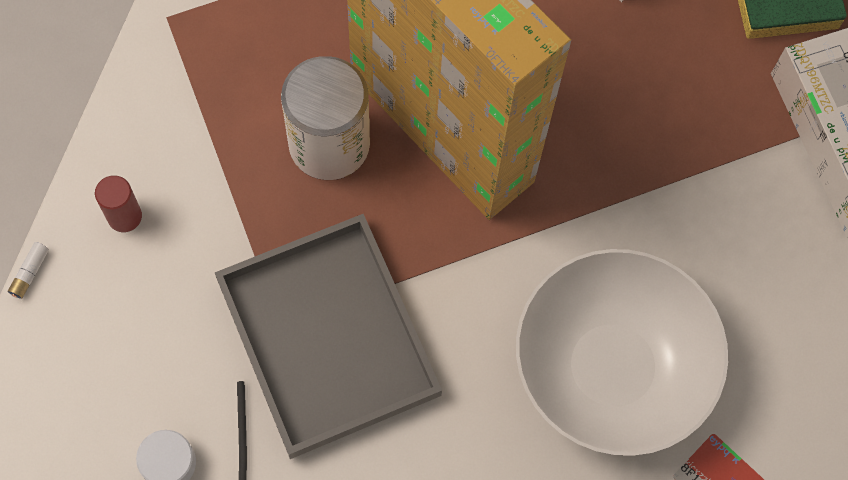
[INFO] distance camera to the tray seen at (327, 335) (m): 1.29
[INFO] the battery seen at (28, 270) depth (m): 1.30
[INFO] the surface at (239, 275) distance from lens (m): 1.31
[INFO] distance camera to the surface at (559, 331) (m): 1.29
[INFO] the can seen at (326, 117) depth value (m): 1.24
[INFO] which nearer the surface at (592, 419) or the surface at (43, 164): surface at (592, 419)
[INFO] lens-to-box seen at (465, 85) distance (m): 1.15
